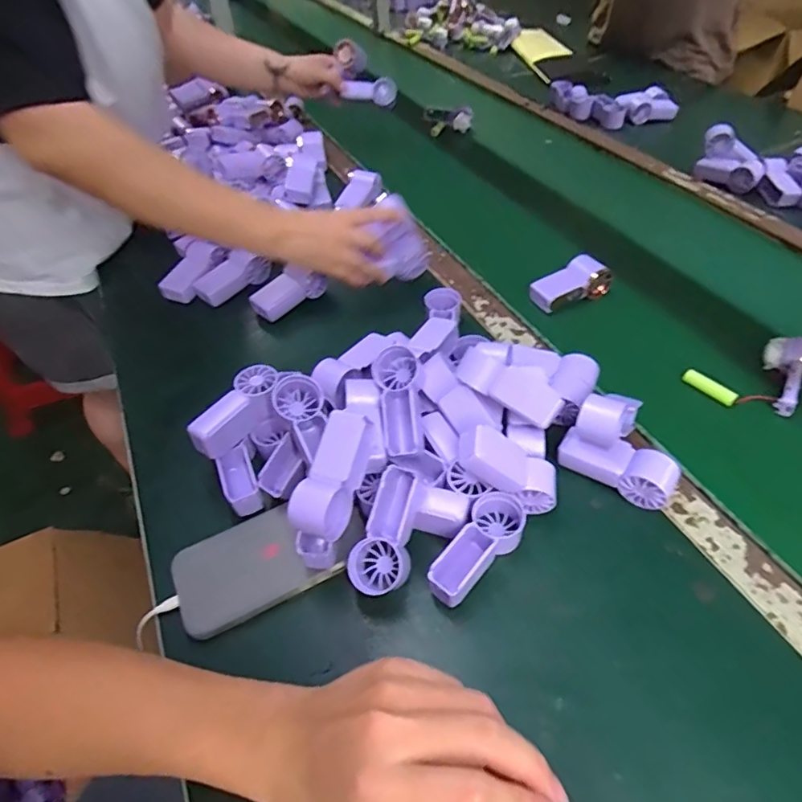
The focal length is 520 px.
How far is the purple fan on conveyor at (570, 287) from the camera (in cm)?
64.1
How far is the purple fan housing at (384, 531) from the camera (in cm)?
40.2
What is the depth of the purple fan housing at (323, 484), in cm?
39.0
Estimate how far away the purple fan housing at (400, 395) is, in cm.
45.1
